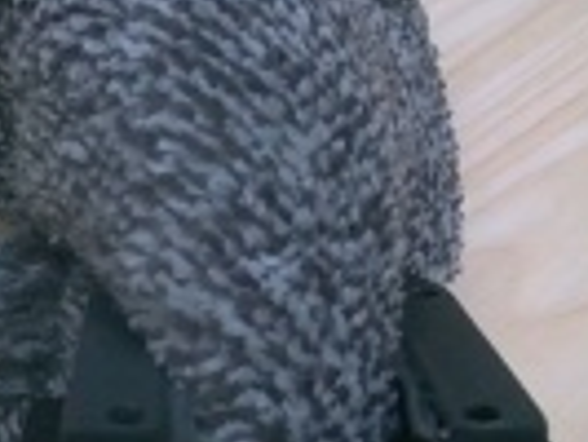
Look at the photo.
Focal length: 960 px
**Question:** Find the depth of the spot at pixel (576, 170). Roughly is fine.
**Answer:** approximately 18 cm

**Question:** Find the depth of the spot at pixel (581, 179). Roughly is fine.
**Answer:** approximately 18 cm

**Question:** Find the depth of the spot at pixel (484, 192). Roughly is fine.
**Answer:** approximately 17 cm

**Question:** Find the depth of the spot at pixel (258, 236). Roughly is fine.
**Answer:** approximately 8 cm

